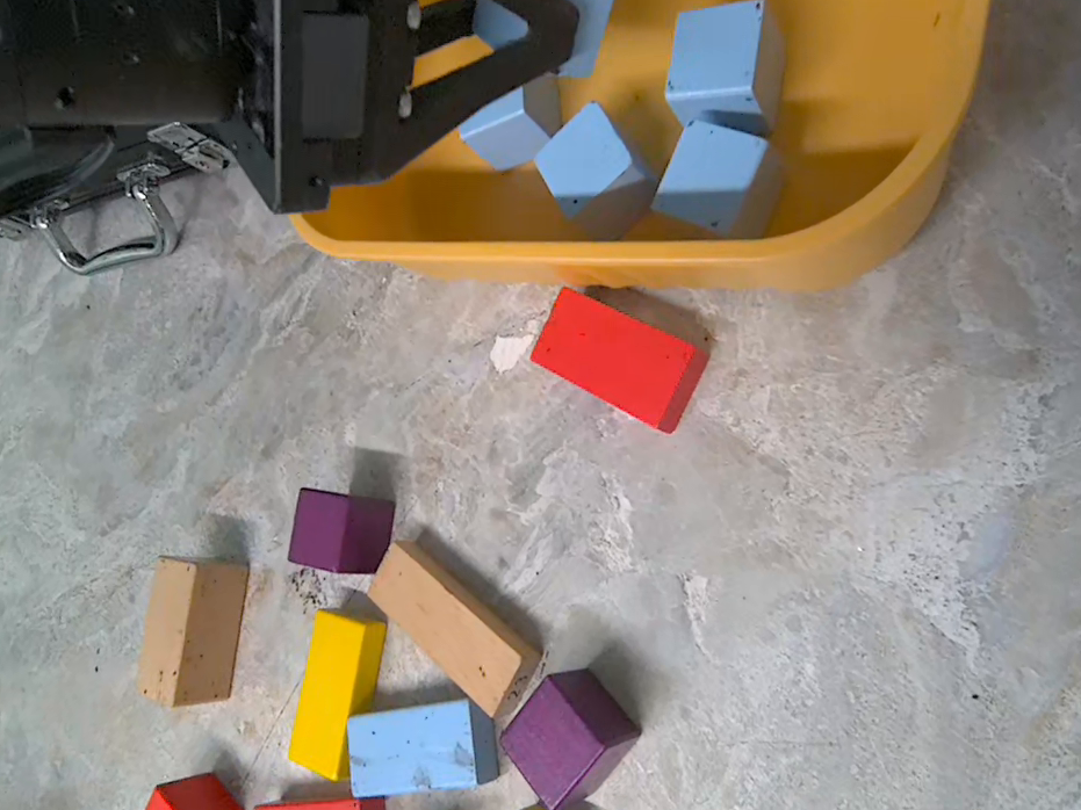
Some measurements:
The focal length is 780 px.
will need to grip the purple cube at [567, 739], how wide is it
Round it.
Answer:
4 centimeters.
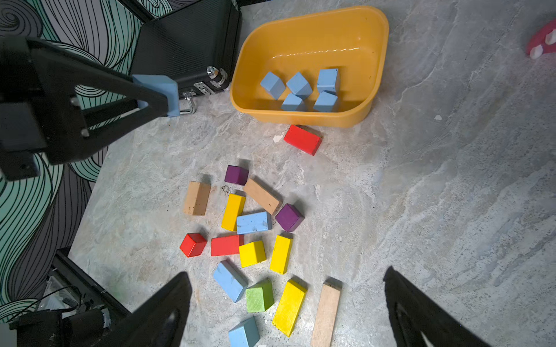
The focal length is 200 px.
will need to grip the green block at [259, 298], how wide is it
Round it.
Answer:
4 centimeters.
